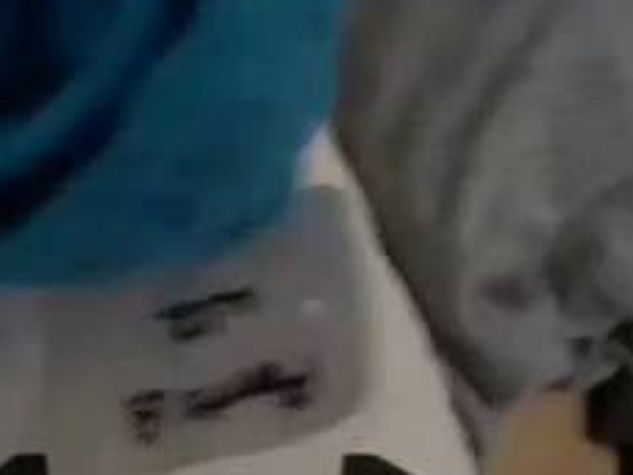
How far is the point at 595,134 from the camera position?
0.793 feet

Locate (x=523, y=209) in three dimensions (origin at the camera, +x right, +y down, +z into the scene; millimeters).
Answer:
(48, -6, 232)

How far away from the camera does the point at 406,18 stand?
227 mm

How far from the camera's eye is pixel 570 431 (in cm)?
29.2

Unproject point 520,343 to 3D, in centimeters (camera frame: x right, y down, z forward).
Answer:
(4.9, 2.7, 23.5)

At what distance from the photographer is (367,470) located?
100 millimetres

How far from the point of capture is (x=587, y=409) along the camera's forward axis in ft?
0.99

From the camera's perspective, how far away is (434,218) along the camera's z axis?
0.22m

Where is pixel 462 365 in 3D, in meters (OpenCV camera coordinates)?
(0.035, 0.032, 0.232)

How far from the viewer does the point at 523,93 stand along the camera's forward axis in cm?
23.1

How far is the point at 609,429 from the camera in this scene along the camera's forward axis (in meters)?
0.30

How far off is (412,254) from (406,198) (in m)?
0.01

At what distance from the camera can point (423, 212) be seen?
0.22 meters
